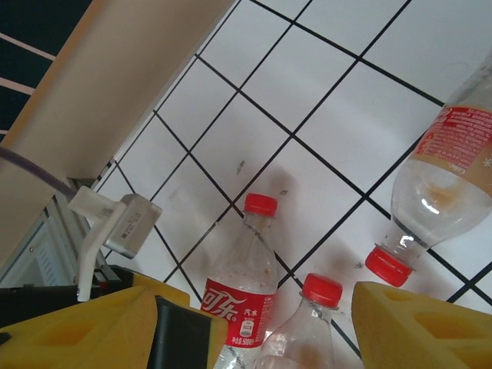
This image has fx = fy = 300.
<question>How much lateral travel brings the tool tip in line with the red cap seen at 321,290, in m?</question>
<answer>For the red cap seen at 321,290: 0.056 m right.</answer>
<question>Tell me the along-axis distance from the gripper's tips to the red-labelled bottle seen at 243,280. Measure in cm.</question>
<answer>About 13.4 cm, forward only.</answer>
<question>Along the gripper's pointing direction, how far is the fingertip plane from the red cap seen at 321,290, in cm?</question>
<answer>Still 10.7 cm.</answer>
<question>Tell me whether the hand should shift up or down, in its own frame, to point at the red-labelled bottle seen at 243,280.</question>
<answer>To aim directly at the red-labelled bottle seen at 243,280, the end effector must shift, in its own frame, down.</answer>
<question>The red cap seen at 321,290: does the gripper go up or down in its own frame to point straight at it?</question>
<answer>To aim directly at the red cap seen at 321,290, the end effector must shift, in its own frame, down.</answer>
